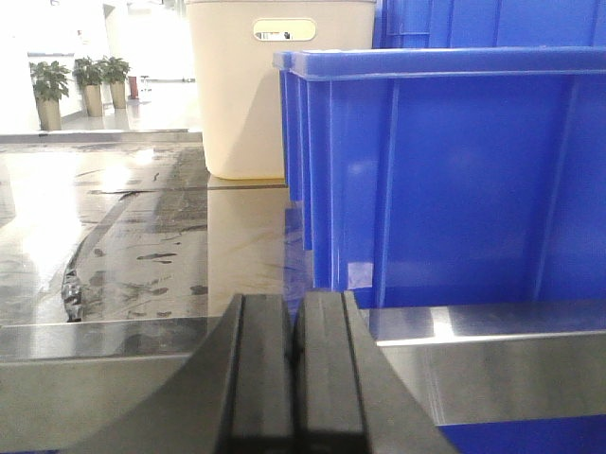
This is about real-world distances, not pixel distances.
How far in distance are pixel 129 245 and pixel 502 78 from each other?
33.5 centimetres

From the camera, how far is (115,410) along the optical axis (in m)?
0.252

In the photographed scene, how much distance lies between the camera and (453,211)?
27.9cm

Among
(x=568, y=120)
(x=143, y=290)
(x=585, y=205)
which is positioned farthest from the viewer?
(x=143, y=290)

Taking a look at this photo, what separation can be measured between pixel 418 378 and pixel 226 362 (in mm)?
205

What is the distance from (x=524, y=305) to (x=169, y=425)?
27.8 cm

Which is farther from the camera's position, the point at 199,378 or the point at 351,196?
the point at 351,196

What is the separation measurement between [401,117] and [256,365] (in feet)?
0.664

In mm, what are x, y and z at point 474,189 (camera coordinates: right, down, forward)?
(109, -11, 275)

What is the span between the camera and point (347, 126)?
261 mm

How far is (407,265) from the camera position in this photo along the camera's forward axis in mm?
287

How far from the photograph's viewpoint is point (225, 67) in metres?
0.582

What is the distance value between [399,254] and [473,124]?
0.087 metres

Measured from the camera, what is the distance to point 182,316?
0.314 meters

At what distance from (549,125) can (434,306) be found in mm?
126

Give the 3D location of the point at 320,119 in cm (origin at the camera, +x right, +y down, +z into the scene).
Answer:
(1.8, -5.3, 27.5)

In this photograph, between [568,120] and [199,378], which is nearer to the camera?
[199,378]

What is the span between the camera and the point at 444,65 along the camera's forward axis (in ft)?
0.798

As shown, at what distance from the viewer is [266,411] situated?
0.243ft

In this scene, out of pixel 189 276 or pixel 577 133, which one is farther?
pixel 189 276

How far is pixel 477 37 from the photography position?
0.617 meters

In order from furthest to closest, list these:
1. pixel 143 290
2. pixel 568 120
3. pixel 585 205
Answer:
1. pixel 143 290
2. pixel 585 205
3. pixel 568 120

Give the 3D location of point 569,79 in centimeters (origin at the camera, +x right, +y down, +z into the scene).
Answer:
(15.3, -7.0, 25.5)
